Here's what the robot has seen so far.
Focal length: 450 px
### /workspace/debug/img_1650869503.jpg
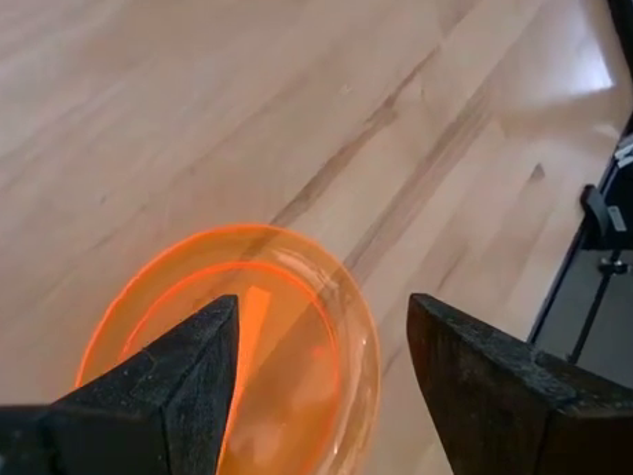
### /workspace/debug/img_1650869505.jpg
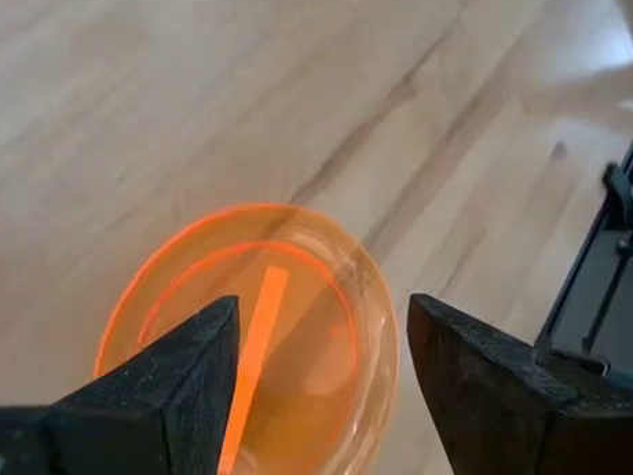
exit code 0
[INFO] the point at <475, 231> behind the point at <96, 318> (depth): 14.5 centimeters.
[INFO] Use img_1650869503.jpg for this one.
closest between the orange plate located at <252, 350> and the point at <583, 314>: The orange plate located at <252, 350>.
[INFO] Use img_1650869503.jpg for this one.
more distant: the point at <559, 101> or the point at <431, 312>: The point at <559, 101>.
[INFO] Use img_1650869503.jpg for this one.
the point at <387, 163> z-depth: 27.5 centimeters.
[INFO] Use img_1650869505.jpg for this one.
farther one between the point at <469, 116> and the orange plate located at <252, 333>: The point at <469, 116>.
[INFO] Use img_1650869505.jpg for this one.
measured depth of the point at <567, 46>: 39.6 centimeters.
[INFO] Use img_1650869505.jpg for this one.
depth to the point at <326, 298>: 23.1 centimeters.
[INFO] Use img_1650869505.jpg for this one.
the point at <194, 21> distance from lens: 19.0 centimeters.
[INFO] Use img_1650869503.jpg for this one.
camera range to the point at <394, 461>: 26.8 centimeters.
